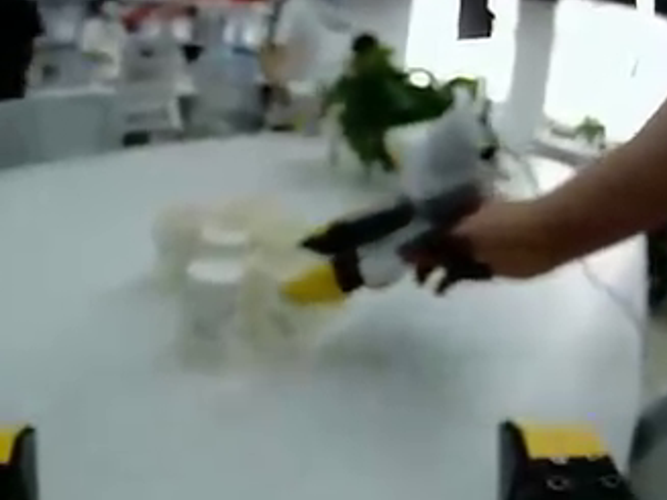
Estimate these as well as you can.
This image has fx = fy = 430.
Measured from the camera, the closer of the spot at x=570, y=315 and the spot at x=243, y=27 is the spot at x=570, y=315.
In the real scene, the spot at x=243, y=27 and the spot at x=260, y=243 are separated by 570.7cm, point to point.
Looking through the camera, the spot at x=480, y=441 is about 32.4cm away.
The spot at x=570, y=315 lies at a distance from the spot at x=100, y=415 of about 57.5cm.
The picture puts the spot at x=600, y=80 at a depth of 439.2cm.
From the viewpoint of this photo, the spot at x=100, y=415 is 28.4cm away.
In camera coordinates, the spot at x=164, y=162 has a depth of 97.7cm.
